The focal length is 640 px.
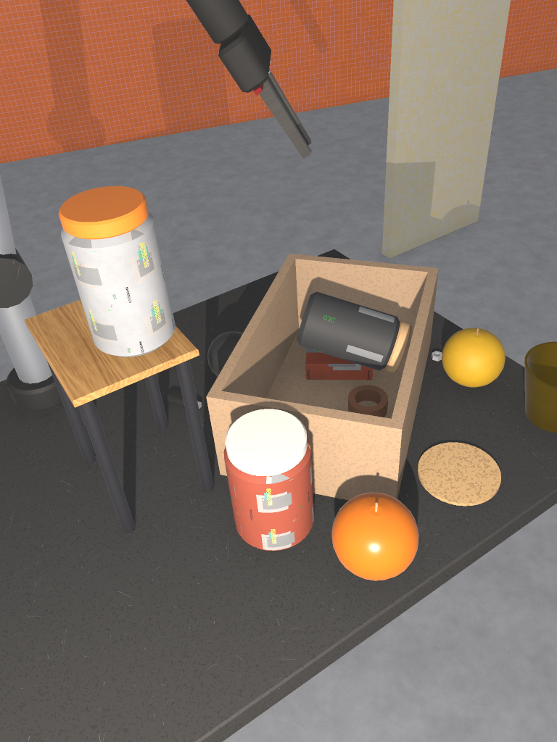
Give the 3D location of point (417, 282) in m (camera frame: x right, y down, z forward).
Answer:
(0.180, -0.115, 0.830)

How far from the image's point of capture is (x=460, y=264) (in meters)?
2.335

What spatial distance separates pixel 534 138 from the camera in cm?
321.6

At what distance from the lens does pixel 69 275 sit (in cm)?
245.2

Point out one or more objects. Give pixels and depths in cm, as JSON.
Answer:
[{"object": "jar", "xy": [270, 478], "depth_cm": 57.9}]

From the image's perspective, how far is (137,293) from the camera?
53.9cm

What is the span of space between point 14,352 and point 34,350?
0.080ft

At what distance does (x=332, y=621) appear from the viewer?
588 millimetres

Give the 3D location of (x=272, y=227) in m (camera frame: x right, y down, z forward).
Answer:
(-0.025, -0.593, 2.651)

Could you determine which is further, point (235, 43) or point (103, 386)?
point (235, 43)

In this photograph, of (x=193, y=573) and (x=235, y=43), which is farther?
(x=235, y=43)

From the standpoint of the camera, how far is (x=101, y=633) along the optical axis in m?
0.593

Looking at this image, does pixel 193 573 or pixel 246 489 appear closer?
pixel 246 489

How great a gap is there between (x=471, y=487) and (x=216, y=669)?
32.3cm

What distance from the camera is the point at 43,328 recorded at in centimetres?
62.7

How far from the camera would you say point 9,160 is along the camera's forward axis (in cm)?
342.1

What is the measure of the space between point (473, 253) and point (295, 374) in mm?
1747

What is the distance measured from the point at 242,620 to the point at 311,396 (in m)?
0.312
